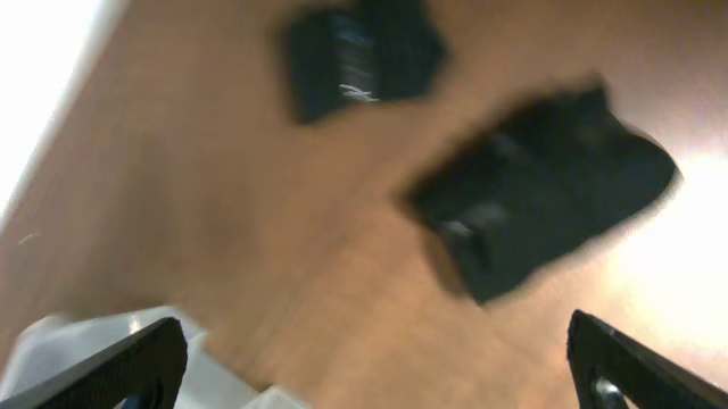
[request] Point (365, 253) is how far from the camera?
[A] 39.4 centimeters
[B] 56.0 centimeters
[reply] A
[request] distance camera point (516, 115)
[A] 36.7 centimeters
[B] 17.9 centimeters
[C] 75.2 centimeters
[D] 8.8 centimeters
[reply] A
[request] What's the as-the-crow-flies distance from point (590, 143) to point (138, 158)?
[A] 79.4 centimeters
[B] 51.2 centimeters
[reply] B
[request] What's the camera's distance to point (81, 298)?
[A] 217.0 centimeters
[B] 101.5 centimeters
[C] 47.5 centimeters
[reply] C
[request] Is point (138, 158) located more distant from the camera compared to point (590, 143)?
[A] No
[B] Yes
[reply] B
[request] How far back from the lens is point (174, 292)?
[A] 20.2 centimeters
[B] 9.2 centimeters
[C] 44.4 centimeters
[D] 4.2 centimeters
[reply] C
